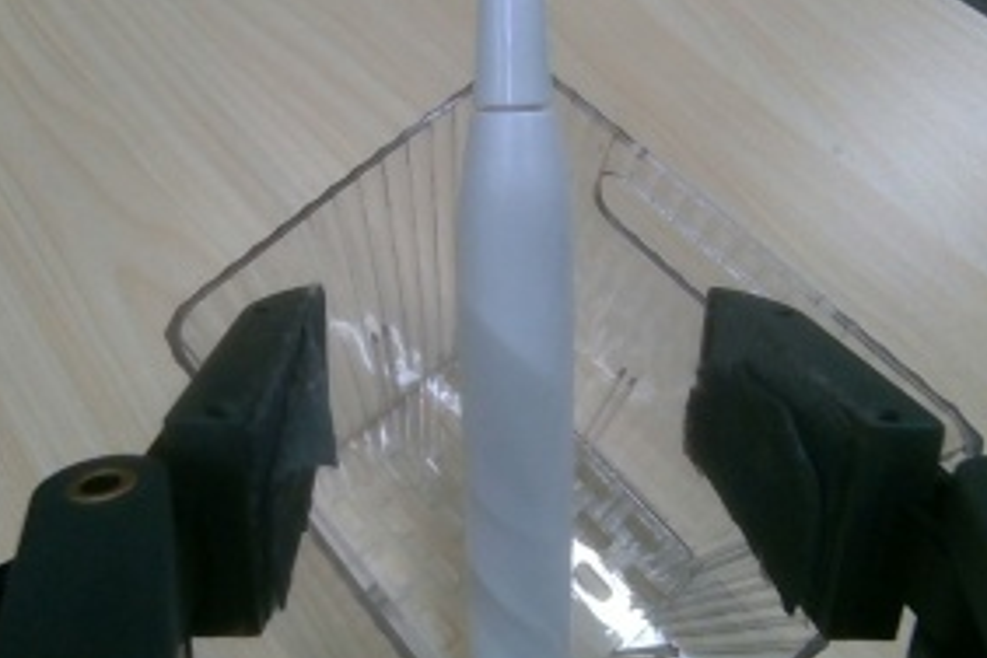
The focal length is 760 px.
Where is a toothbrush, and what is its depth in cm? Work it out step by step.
Pixel: (512, 295)
Edge pixels: (460, 290), (572, 290)
Size in pixels = 572 - 460 = 112 px
Real size ≈ 2.2 cm
Distance = focal length · real size / size in pixels = 760 · 2.2 / 112 = 14.9 cm
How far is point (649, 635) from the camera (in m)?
0.21
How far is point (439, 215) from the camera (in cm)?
17.4
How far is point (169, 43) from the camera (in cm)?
31.2
